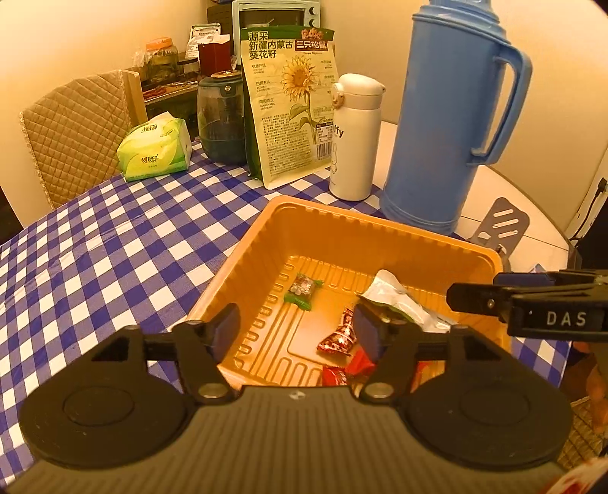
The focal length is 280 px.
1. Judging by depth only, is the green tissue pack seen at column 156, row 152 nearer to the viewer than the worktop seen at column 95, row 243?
No.
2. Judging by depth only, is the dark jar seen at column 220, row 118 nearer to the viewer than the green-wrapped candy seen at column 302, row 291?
No.
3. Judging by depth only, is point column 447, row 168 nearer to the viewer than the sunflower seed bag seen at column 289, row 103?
Yes.
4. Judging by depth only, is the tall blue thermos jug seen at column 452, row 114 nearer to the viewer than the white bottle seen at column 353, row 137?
Yes.
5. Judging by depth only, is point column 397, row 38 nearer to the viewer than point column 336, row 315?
No.
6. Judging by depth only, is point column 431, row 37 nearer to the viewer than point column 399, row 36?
Yes.
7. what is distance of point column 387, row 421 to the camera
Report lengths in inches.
1.9
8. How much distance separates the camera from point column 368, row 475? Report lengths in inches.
1.4
